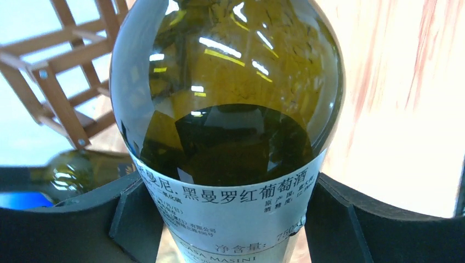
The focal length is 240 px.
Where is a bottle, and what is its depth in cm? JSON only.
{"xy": [226, 74], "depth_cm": 5.8}
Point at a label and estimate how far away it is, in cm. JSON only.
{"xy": [234, 220], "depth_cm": 7.2}
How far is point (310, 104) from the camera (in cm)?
6.1
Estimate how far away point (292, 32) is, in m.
0.060
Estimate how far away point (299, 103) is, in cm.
6.0
